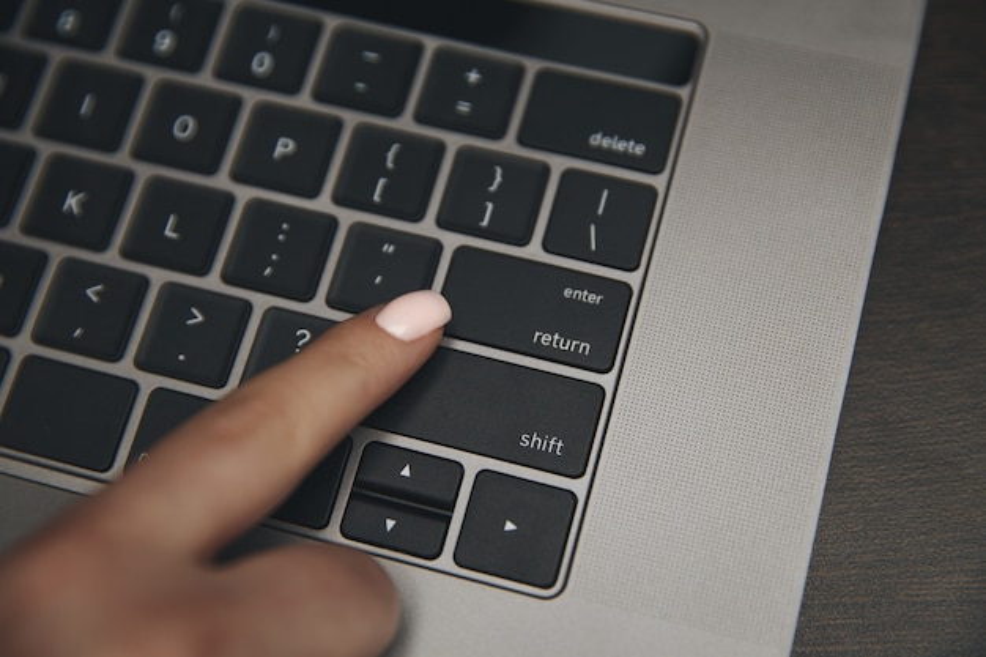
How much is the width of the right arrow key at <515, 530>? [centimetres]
Best guess: 1.5 centimeters.
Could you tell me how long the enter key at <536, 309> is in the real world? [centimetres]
I'd say 2.7 centimeters.
